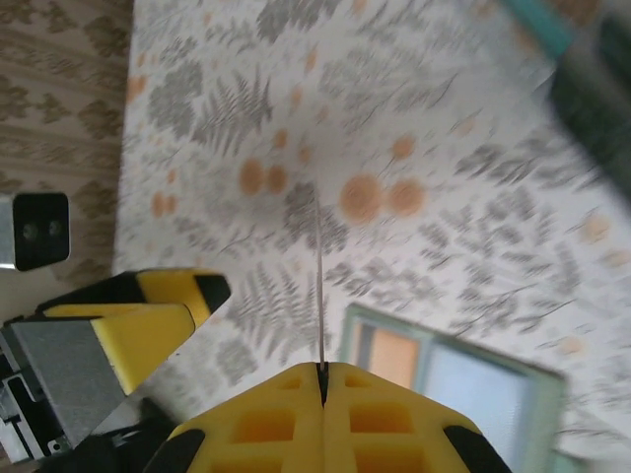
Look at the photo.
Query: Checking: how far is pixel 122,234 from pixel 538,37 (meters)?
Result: About 0.633 m, straight-line.
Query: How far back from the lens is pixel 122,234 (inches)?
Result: Roughly 25.4 in.
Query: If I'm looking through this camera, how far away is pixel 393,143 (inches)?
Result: Pixel 393,143 sits about 11.6 in away.
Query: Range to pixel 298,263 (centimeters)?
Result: Its depth is about 36.4 cm.
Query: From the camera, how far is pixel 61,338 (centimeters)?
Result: It's 15.7 cm away.
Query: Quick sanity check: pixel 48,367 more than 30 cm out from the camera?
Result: No.
